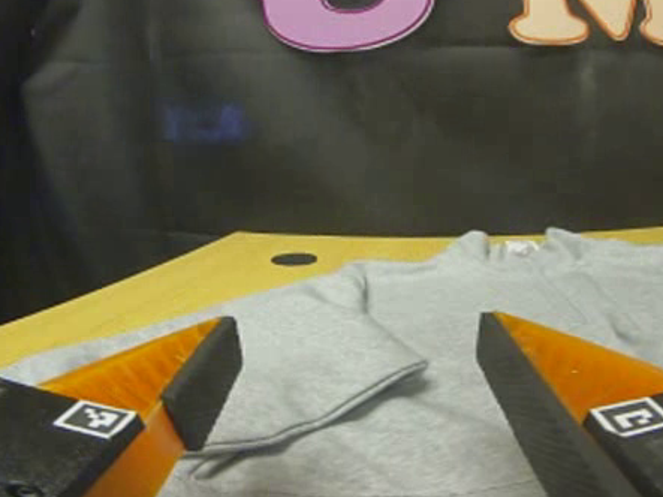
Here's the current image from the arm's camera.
Q1. How far are the point at (632, 84) and the point at (558, 51) from each other (centimetres)?
A1. 12.4

Q2. How far are the point at (635, 196) and the point at (400, 160) from each other (centimetres)?
A2. 35.8

Q3. How far are the point at (199, 183) and the point at (309, 455) from each other (centimetres)?
A3. 57.0

Q4. From the camera, how far is the point at (400, 160) (centimetres)?
A4. 62.7

Q5. The point at (515, 41) nearer to the lens than the point at (309, 455)? Return a boolean.
A5. false

Q6. Work out how far the point at (635, 196) is from the camera's viewpoint. Report lengths in centimetres.
A6. 59.8

Q7. Find the depth of the point at (558, 51). Report lengths in centimetres.
A7. 54.5

